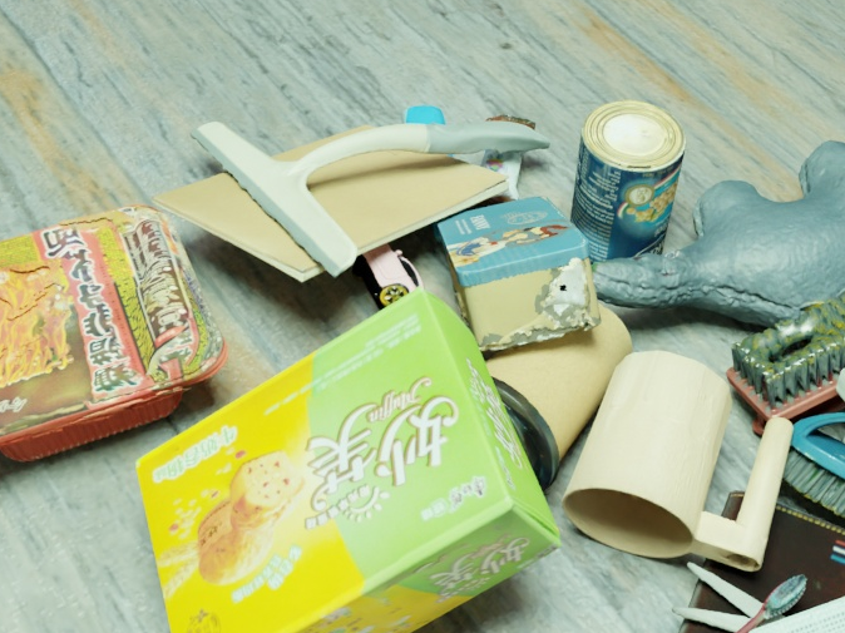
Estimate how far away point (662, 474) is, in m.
0.67
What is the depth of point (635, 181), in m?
0.81
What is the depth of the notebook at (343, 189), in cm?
82.8
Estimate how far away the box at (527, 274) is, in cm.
77.8
